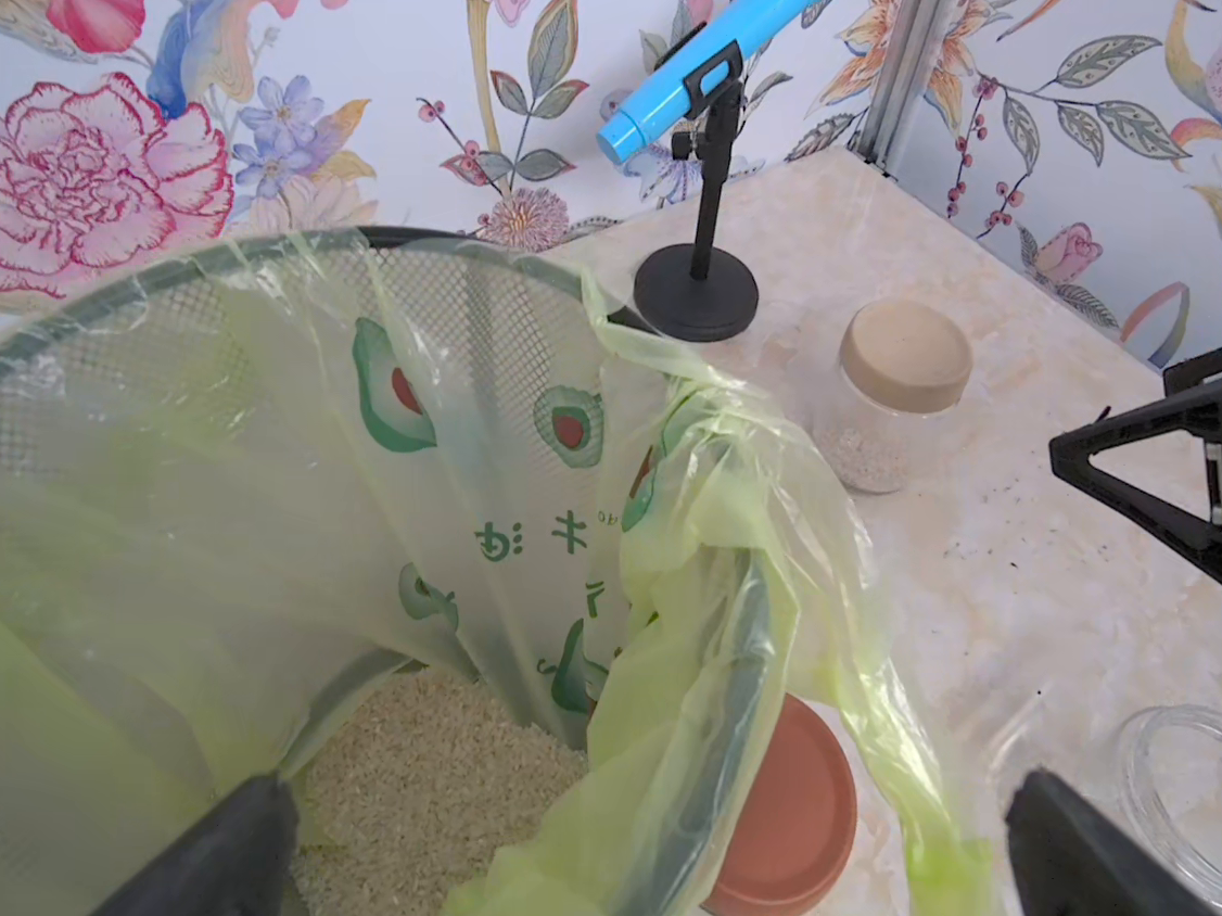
Prompt: Which side of the photo is the beige lid at column 907, row 359 not on, left or right?
1. right
2. left
Response: 2.

Prompt: If the beige lid at column 907, row 359 and the reddish-brown lid at column 791, row 843 were towed in a line straight toward the camera, would the beige lid at column 907, row 359 be in front?
1. no
2. yes
Response: 1.

